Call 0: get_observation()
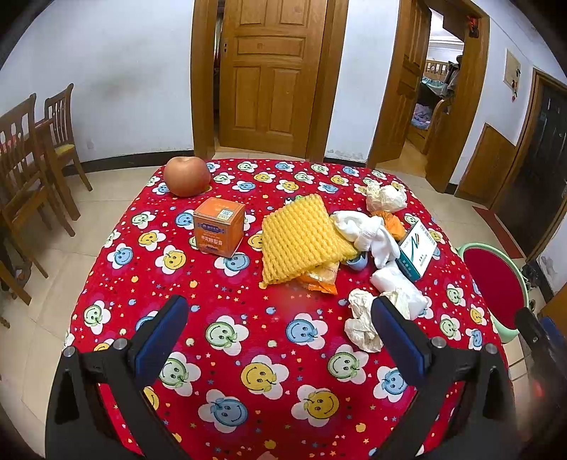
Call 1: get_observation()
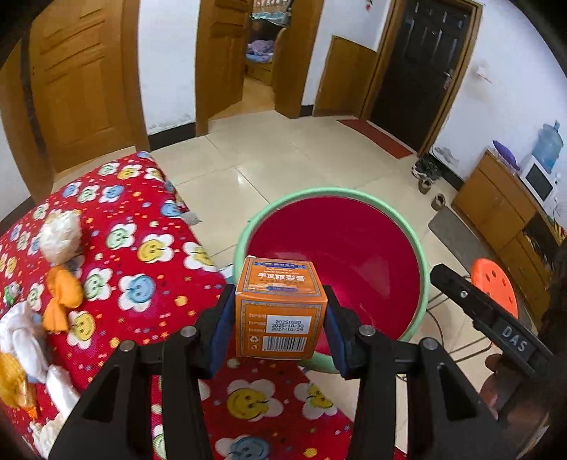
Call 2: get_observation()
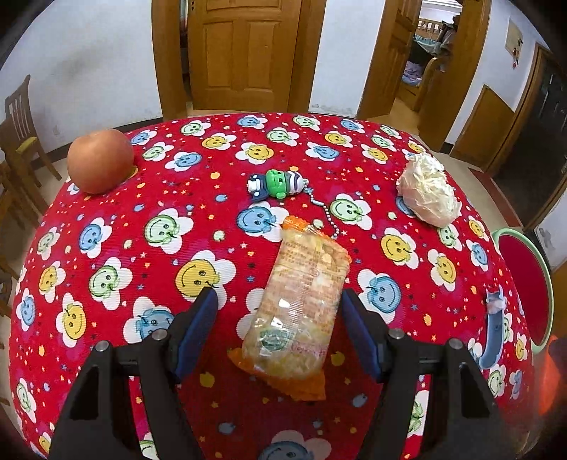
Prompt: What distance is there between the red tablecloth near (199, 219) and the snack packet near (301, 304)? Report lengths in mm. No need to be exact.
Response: 99

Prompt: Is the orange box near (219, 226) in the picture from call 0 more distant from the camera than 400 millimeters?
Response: no

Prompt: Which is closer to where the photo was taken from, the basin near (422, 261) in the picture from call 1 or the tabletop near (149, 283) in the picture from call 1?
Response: tabletop

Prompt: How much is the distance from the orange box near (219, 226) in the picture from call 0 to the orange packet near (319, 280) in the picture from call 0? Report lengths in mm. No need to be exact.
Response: 112

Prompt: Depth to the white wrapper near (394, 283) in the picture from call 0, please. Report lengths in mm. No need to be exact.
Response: 208

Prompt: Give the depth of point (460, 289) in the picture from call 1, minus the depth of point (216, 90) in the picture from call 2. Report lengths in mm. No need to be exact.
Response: -1227

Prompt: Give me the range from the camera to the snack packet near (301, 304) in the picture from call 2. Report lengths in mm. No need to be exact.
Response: 102

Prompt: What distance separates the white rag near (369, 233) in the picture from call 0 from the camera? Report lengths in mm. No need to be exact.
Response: 219

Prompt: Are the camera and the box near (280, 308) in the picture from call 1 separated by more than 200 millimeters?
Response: no

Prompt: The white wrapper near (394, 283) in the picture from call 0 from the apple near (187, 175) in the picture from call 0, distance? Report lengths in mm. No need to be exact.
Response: 311

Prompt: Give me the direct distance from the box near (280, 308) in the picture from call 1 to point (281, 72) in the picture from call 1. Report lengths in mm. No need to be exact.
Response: 2182

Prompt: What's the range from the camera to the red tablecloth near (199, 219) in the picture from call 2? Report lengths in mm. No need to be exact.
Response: 154

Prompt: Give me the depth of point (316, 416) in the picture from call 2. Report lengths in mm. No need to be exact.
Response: 84

